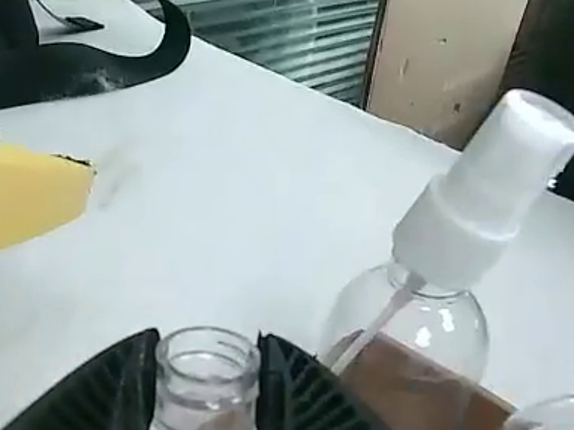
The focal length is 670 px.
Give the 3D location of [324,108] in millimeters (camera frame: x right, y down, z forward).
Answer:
(32, -92, 600)

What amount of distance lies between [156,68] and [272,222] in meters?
0.232

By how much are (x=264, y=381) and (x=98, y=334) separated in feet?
0.675

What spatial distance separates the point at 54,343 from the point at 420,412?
19.0 centimetres

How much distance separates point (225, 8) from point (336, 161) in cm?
48.6

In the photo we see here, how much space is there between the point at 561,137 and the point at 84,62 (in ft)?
1.504

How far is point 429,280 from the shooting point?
0.159 meters

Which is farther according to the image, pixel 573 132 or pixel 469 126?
pixel 469 126

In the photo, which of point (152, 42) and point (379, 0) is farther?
point (379, 0)

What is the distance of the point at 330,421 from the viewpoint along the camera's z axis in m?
0.104

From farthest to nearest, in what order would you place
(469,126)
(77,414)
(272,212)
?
(469,126) → (272,212) → (77,414)

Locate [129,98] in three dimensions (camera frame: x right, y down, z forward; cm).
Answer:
(-13.0, -9.7, 55.9)

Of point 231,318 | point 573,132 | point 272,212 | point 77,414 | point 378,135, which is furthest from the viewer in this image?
point 378,135

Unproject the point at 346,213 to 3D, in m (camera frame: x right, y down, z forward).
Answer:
(0.039, -0.001, 0.450)

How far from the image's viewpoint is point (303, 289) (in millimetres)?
370

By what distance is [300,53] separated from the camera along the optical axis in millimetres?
1052

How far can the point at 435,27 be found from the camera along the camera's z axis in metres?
1.171

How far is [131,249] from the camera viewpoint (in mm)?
375

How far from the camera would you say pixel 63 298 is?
329mm

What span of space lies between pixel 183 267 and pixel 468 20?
1008 millimetres

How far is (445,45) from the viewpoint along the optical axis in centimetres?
122.2

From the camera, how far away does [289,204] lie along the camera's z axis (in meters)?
0.448

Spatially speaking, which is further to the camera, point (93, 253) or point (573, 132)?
point (93, 253)
